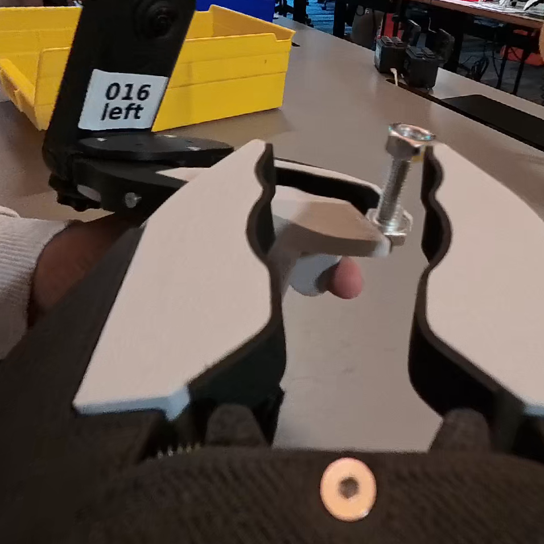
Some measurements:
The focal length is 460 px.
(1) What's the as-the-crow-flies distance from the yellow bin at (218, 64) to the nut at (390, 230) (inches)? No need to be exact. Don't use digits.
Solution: Sixteen inches
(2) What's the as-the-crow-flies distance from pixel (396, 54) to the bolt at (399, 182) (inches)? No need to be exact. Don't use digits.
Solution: Twenty-eight inches
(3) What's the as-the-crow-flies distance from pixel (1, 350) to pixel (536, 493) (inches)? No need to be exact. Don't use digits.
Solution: Ten inches
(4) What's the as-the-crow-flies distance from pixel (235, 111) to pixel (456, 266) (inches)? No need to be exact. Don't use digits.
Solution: Twenty inches
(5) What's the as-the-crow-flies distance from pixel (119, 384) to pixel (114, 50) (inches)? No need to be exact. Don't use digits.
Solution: Seven inches
